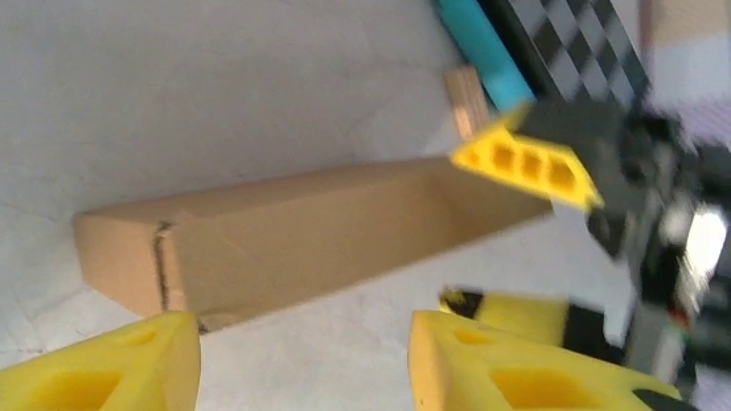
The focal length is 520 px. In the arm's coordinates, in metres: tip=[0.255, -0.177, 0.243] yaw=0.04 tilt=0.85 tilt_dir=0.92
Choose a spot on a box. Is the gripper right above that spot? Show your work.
Box: pixel (282, 234)
Going straight down, the gripper lands at: (52, 267)
Offset right in the picture ≈ 0.049 m
Offset up in the picture ≈ 0.018 m
Picture right, in the arm's axes = (cos(yaw), sin(yaw)) = (cos(0.04), sin(0.04)) = (0.999, 0.040)
Picture up, in the arm's axes = (-sin(yaw), cos(yaw)) = (-0.040, 0.999)
Move = offset right · picture right + offset up · picture up = 0.049 · (0.999, 0.040) + 0.018 · (-0.040, 0.999) = (0.048, 0.020) m
Target = tip + move = (0.255, -0.177) + (0.048, 0.020) = (0.303, -0.157) m
Distance to move = √(0.048² + 0.020²) = 0.052 m
Lined up (within 0.02 m)? 0.052 ≥ 0.02, so no
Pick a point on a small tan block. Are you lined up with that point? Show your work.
Small tan block: pixel (463, 99)
Going straight down, the gripper lands at: (52, 267)
Offset right in the picture ≈ 0.315 m
Offset up in the picture ≈ 0.129 m
Picture right, in the arm's axes = (cos(yaw), sin(yaw)) = (cos(0.04), sin(0.04)) = (0.999, 0.040)
Picture up, in the arm's axes = (-sin(yaw), cos(yaw)) = (-0.040, 0.999)
Move = offset right · picture right + offset up · picture up = 0.315 · (0.999, 0.040) + 0.129 · (-0.040, 0.999) = (0.310, 0.141) m
Target = tip + move = (0.255, -0.177) + (0.310, 0.141) = (0.565, -0.036) m
Distance to move = √(0.310² + 0.141²) = 0.341 m
Lined up (within 0.02 m)? 0.341 ≥ 0.02, so no
